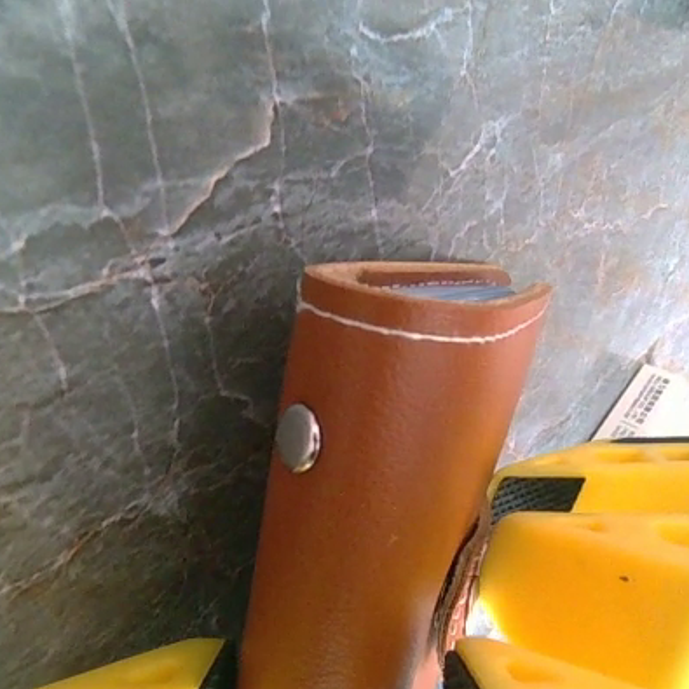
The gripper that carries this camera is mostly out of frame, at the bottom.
### How far must the end effector travel sideways and vertically to aim directly at the brown cover at (407, 381), in cm? Roughly is fine. Use a full sentence.
The planar move that aligns the end effector with the brown cover at (407, 381) is 1 centimetre right and 5 centimetres up.

